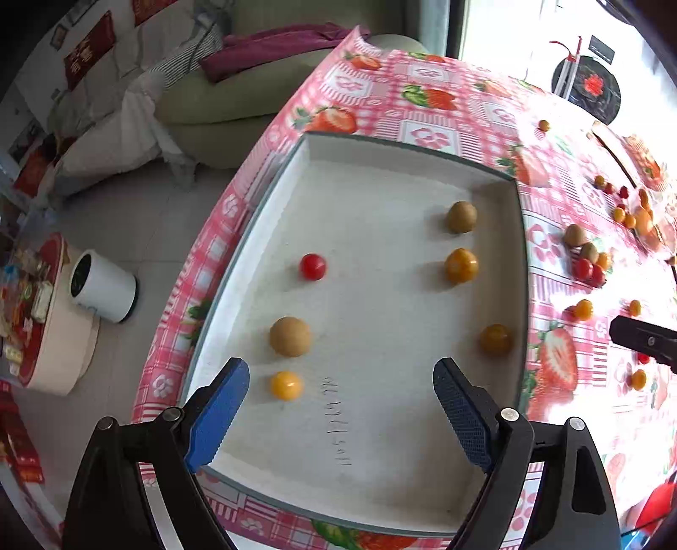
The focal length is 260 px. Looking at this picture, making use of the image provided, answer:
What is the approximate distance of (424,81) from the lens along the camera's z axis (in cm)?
32.5

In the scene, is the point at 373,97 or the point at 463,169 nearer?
the point at 463,169

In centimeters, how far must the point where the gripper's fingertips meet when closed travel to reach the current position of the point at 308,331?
4.2

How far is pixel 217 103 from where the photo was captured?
2.042 ft

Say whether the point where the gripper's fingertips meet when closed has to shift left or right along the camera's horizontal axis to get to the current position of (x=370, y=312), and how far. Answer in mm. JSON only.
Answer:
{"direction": "right", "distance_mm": 21}

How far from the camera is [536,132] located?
10.50 inches

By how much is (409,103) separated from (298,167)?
210mm

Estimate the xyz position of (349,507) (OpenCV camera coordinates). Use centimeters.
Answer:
(0.6, 14.4, 12.8)

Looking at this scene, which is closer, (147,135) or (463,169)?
(463,169)

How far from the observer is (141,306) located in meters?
0.85

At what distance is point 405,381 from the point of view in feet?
0.54

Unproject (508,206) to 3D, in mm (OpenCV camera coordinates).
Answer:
(155, -77, 198)

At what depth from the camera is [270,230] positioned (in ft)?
0.70

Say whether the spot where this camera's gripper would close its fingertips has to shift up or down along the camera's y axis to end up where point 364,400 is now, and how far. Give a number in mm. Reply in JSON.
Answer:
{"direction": "down", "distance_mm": 38}

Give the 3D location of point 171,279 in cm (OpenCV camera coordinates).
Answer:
(-67.4, -4.1, 88.1)

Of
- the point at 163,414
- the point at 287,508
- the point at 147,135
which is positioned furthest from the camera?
the point at 147,135

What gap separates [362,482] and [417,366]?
0.09m

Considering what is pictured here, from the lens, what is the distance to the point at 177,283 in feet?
0.50

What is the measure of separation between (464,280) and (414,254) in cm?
4.5

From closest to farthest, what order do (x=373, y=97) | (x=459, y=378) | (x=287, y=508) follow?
(x=459, y=378)
(x=287, y=508)
(x=373, y=97)

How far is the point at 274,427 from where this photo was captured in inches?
6.24

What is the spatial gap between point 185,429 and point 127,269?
1301 mm

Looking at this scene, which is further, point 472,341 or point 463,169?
point 463,169

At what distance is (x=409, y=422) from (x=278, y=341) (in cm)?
10.2

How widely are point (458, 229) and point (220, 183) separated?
114.7cm

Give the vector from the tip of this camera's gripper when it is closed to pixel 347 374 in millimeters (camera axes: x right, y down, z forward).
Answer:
(4, 22, 38)

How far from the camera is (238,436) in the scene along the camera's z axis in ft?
0.52
